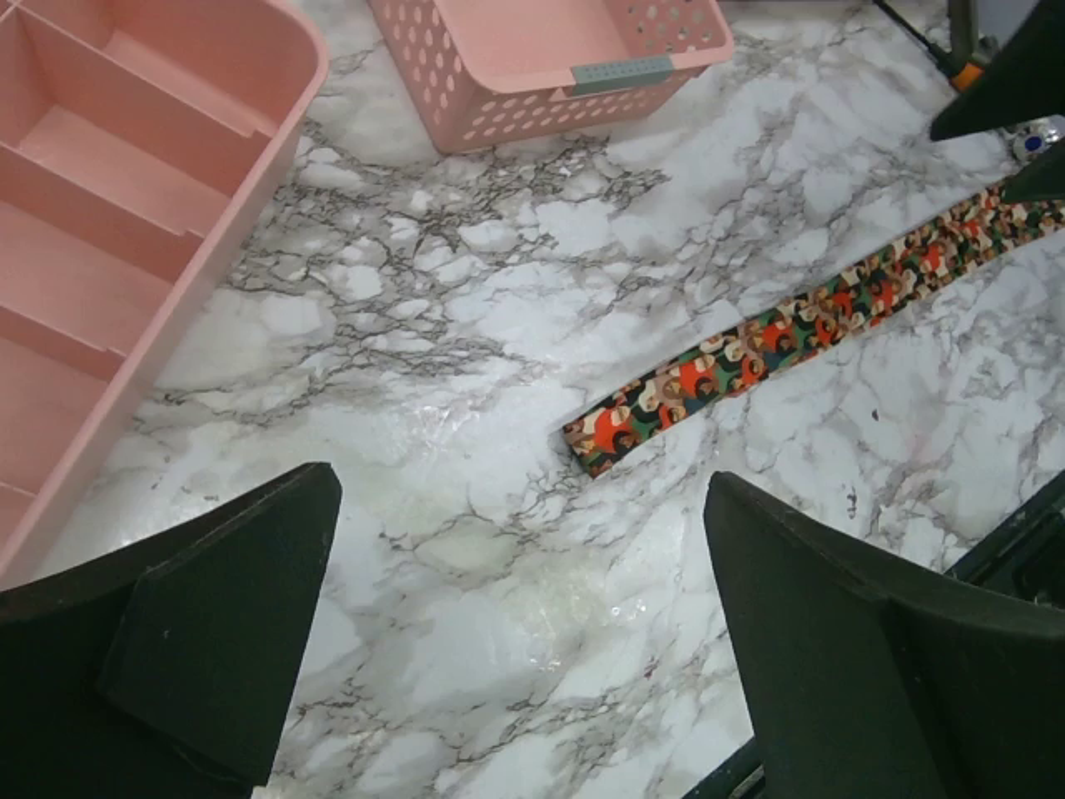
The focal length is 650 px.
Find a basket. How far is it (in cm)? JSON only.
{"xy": [623, 65], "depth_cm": 38.7}
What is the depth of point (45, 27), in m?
0.279
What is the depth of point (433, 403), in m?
0.381
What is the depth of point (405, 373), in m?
0.379
